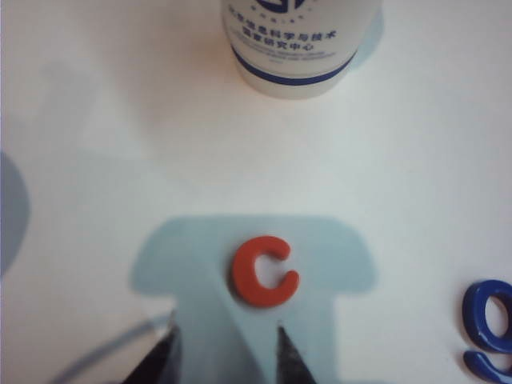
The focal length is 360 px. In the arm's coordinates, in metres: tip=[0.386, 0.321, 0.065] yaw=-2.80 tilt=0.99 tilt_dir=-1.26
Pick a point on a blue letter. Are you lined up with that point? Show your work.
Blue letter: at (490, 331)
Spot straight below the gripper: (230, 338)
Error right in the picture ≈ 0.084 m
Error up in the picture ≈ 0.003 m
Picture right, in the arm's axes = (cos(yaw), sin(yaw)) = (cos(-2.80), sin(-2.80)) = (-0.942, -0.335)
Picture up, in the arm's axes = (-sin(yaw), cos(yaw)) = (0.335, -0.942)
Move = error right * picture right + error up * picture up = 0.084 * (-0.942, -0.335) + 0.003 * (0.335, -0.942) = (-0.078, -0.031) m
Goal = tip + move = (0.386, 0.321) + (-0.078, -0.031) = (0.308, 0.290) m
Distance to move = sqrt((-0.078)^2 + (-0.031)^2) = 0.084 m
Lined up (within 0.02 m)? 0.084 >= 0.02, so no
